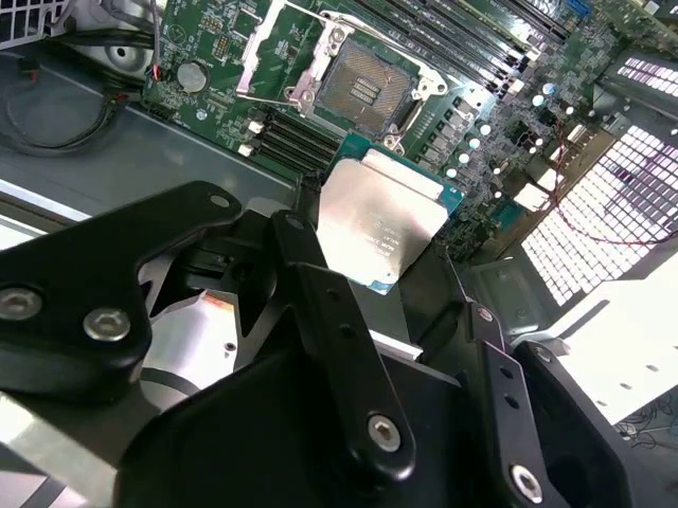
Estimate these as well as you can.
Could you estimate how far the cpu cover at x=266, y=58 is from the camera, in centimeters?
29.2cm
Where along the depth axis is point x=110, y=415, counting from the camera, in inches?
2.5in
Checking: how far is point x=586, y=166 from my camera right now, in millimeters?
301mm
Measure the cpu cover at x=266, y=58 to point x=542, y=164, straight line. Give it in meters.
0.219m
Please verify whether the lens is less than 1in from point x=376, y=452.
no
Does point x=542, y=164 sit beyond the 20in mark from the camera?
no
